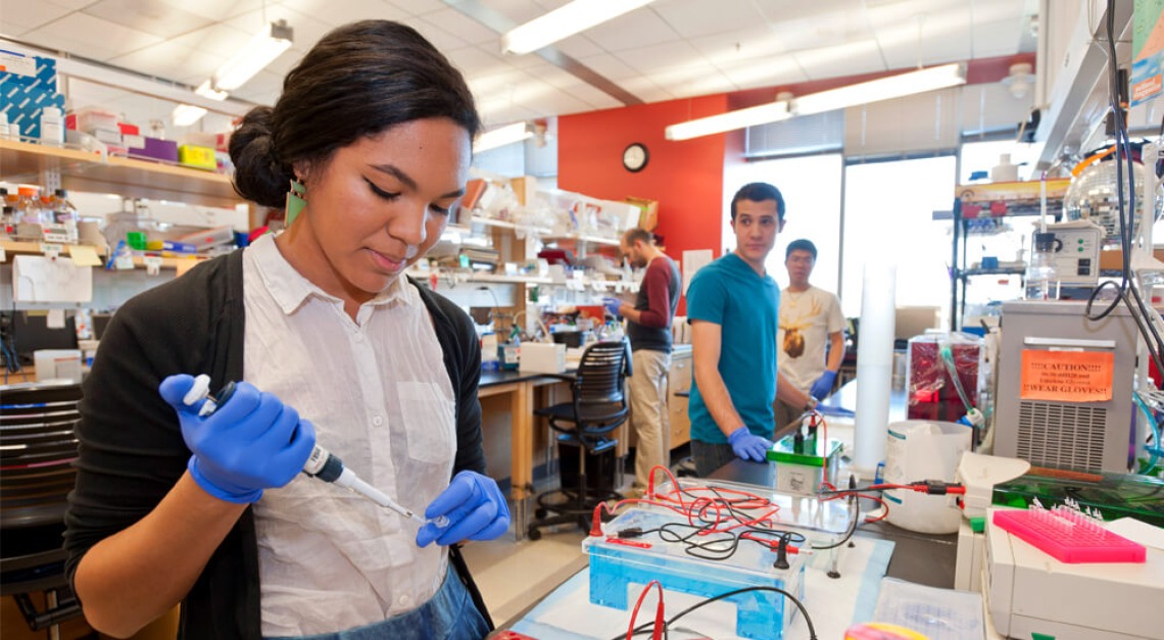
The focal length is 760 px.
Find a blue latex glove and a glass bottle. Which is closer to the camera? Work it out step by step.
Blue latex glove: pixel (241, 441), depth ≈ 65.8 cm
Glass bottle: pixel (1044, 267), depth ≈ 135.6 cm
Depths: 65.8 < 135.6
Answer: blue latex glove
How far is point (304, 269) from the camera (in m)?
0.854
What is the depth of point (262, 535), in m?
0.789
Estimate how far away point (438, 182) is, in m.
0.825
